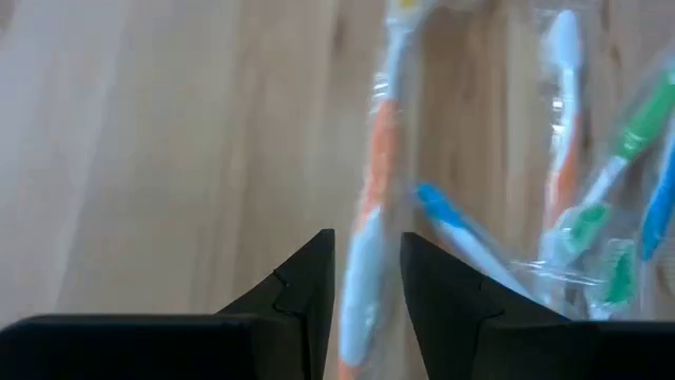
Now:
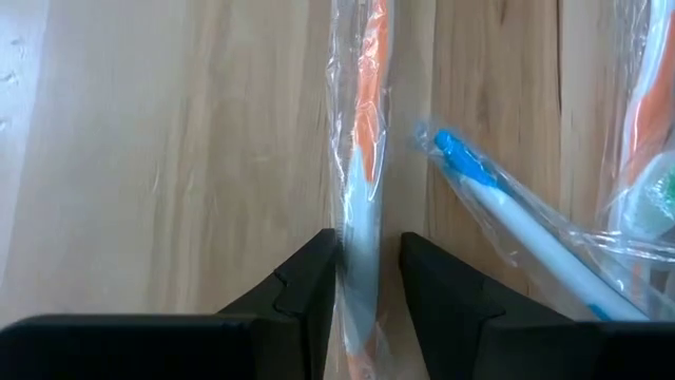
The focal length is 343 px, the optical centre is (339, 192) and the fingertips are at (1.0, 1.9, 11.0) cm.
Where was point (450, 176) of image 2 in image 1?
[430, 218]
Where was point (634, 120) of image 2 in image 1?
[553, 185]
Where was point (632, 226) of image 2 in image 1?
[551, 257]
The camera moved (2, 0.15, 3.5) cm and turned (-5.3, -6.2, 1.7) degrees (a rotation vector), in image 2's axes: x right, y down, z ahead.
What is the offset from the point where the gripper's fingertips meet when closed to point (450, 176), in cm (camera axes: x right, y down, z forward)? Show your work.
Same point in image 1: (430, 218)
Lens distortion: small
Corrected for the turn = (430, 218) rotated by (5.3, 6.2, -1.7) degrees = (471, 183)
Parallax in x = 471 - 450 = 21 px
Pixels from centre = 471 - 339 = 132 px
Depth = (focal length * move right - pixels from centre * move ahead) / parallax = (343 * 2 - 132 * 3.5) / 21 = (686 - 462) / 21 = 224 / 21 = 10.7 cm
Right of the camera = (x - centre x) * depth / focal length = (450 - 339) * 10.7 / 343 = 3.5 cm
Down from the camera = (y - centre y) * depth / focal length = (176 - 192) * 10.7 / 343 = -0.5 cm
Offset = (right, down, depth) - fingertips = (3.5, -0.5, 10.7) - (1.0, 1.9, 11.0) = (2.5, -2.4, -0.3) cm
Would closing now pinch that exact spot? no
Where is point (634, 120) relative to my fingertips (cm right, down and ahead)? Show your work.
Same point in image 1: (553, 185)
Lens distortion: small
Corrected for the turn = (553, 185) rotated by (5.3, 6.2, -1.7) degrees = (610, 144)
Parallax in x = 610 - 634 = -24 px
Pixels from centre = 610 - 339 = 271 px
Depth = (focal length * move right - pixels from centre * move ahead) / parallax = (343 * 2 - 271 * 3.5) / (-24) = (686 - 948.5) / (-24) = -262.5 / (-24) = 10.9 cm
Right of the camera = (x - centre x) * depth / focal length = (634 - 339) * 10.9 / 343 = 9.4 cm
Down from the camera = (y - centre y) * depth / focal length = (120 - 192) * 10.9 / 343 = -2.3 cm
Offset = (right, down, depth) - fingertips = (9.4, -2.3, 10.9) - (1.0, 1.9, 11.0) = (8.4, -4.2, -0.1) cm
Would closing now pinch that exact spot? no
